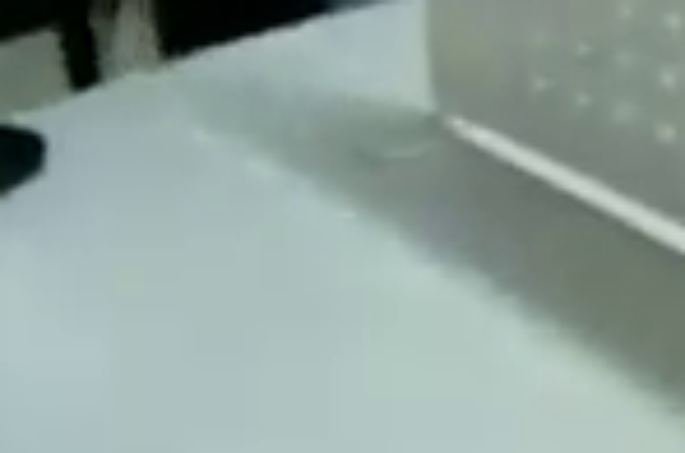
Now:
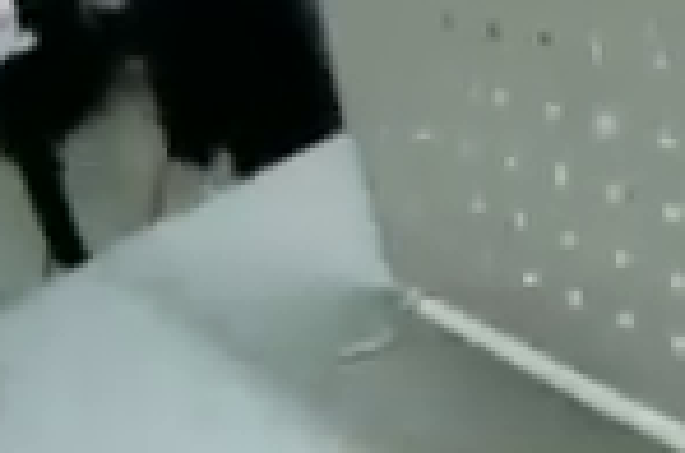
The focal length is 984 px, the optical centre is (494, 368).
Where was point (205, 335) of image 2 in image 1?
[250, 137]
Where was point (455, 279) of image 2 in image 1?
[497, 107]
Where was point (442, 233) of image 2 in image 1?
[490, 70]
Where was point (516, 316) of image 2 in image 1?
[549, 140]
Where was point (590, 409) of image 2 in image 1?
[611, 221]
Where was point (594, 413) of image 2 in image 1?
[615, 225]
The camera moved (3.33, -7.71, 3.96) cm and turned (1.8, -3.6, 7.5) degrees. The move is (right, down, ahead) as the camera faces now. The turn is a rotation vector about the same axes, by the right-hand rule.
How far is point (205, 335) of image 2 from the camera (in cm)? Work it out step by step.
In image 1: (250, 137)
Lens distortion: too large to triangulate
Estimated depth: about 49.3 cm
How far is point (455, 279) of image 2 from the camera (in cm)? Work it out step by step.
In image 1: (497, 107)
Lens distortion: too large to triangulate
Estimated depth: about 43.8 cm
